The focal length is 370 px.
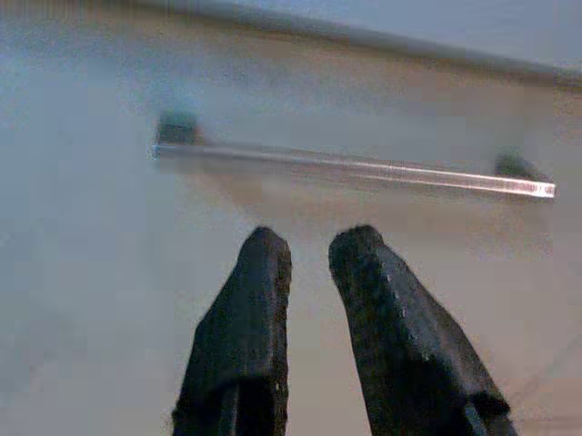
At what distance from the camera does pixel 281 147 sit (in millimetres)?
177

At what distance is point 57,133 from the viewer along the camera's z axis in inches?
6.48

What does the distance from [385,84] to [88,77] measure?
12.8 centimetres

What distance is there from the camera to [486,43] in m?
0.16

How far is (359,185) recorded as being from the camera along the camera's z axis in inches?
7.60

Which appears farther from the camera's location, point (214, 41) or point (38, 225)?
point (38, 225)

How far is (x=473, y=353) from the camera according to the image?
6.2 cm

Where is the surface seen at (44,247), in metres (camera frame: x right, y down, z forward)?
(-0.136, 0.020, 0.203)

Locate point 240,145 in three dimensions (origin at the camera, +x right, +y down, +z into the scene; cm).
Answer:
(-2.3, -3.1, 17.5)

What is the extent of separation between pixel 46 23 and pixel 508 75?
0.20 meters

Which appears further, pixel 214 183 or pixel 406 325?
pixel 214 183

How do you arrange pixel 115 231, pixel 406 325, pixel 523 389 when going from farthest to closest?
pixel 523 389
pixel 115 231
pixel 406 325

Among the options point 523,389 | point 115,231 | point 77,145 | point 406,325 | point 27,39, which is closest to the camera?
point 406,325

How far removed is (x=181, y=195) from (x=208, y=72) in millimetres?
65

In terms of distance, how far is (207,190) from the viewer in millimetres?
188

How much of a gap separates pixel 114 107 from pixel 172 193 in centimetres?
4.9

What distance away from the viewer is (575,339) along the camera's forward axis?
0.34 m

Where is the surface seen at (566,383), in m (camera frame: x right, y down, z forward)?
(0.303, 0.189, 0.398)

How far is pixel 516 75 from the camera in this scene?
0.17 meters

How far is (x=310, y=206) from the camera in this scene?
0.20 meters

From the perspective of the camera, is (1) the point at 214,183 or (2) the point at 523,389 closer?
(1) the point at 214,183

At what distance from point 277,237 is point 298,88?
0.10 meters
